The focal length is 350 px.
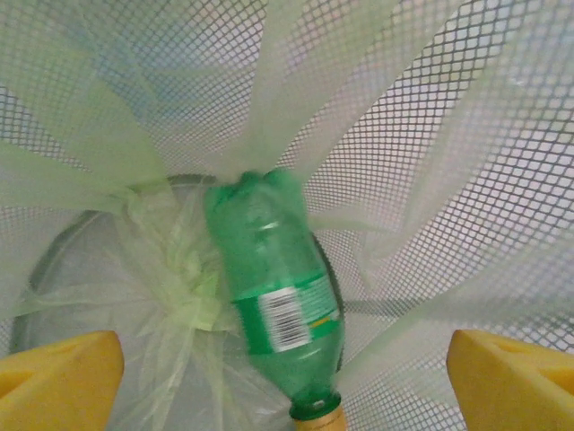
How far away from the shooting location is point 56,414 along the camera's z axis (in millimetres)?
68

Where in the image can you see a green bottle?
(273,287)

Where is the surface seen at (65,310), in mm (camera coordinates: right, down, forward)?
(-151, 65, 244)

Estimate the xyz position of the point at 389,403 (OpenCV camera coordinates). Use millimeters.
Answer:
(58, 100, 187)

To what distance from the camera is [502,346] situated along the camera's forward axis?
7.8cm

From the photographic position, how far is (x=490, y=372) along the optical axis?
7.6 centimetres

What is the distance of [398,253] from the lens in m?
0.181

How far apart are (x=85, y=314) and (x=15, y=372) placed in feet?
0.651

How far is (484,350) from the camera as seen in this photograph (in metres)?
0.077

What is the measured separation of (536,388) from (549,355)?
1.6 centimetres

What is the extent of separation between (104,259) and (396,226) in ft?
0.663

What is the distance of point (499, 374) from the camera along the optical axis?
2.86 inches

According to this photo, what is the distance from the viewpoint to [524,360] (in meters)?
0.071

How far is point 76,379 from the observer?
0.074 metres
